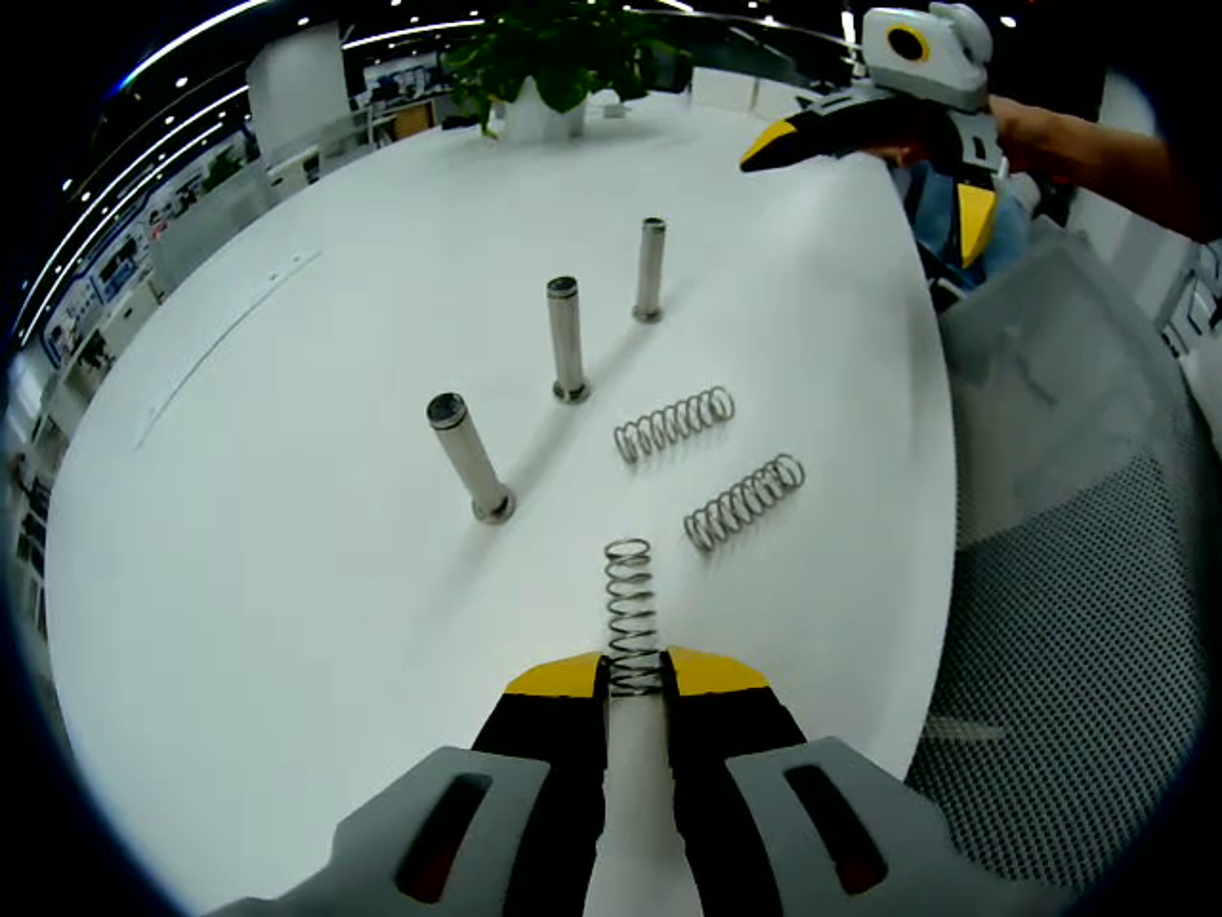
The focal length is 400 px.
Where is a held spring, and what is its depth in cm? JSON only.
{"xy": [629, 602], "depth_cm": 13.4}
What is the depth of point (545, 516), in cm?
15.0
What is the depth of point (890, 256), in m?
0.310
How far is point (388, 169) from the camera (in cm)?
48.6
